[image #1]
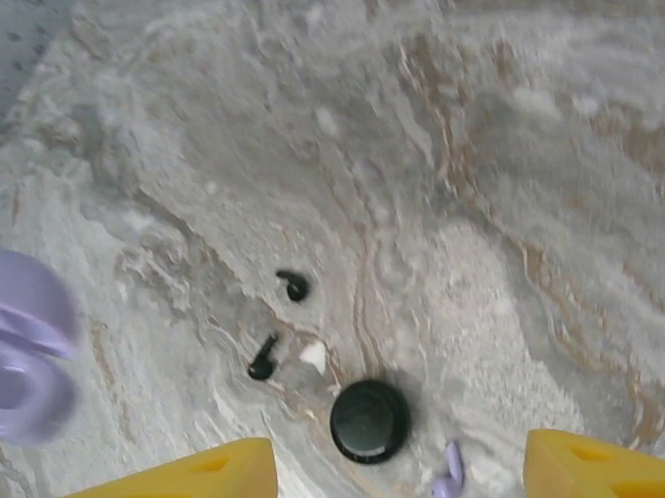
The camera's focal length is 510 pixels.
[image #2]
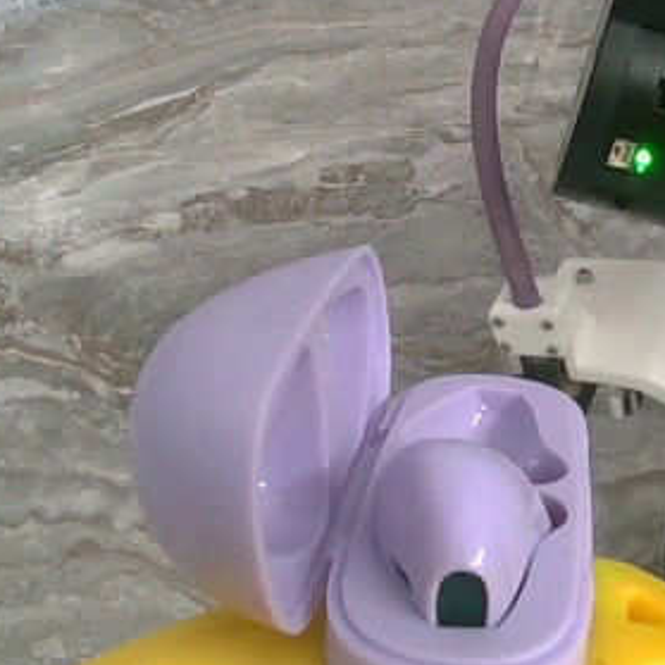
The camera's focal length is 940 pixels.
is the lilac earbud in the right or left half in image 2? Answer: right
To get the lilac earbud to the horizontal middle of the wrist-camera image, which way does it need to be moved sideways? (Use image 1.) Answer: left
